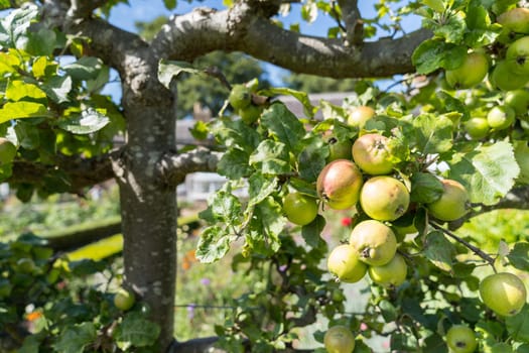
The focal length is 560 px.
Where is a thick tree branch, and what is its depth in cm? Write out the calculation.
Pixel: (283, 44)
Edge pixels: (162, 30), (410, 61)
Size in pixels = sqrt((410 - 162)^2 + (61 - 30)^2) = 250 px
True size ≈ 48.5 cm
Depth = focal length * true size / size in pixels = 560 * 48.5 / 250 = 108.6 cm
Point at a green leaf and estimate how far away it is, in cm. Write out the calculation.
Pixel: (486, 171)
Edge pixels: (450, 177), (518, 166)
Size in pixels = sqrt((518 - 450)^2 + (177 - 166)^2) = 69 px
True size ≈ 8.6 cm
Depth = focal length * true size / size in pixels = 560 * 8.6 / 69 = 69.8 cm
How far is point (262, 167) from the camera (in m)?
0.717
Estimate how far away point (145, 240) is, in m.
1.151
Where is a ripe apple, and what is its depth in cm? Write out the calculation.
Pixel: (384, 198)
Edge pixels: (360, 193), (408, 203)
Size in pixels = sqrt((408 - 360)^2 + (203 - 193)^2) = 49 px
True size ≈ 5.9 cm
Depth = focal length * true size / size in pixels = 560 * 5.9 / 49 = 67.4 cm
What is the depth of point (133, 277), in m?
1.161
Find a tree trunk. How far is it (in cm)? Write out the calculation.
Pixel: (148, 196)
Edge pixels: (140, 56), (160, 351)
Size in pixels = sqrt((160 - 140)^2 + (351 - 56)^2) = 296 px
True size ≈ 60.7 cm
Depth = focal length * true size / size in pixels = 560 * 60.7 / 296 = 114.8 cm
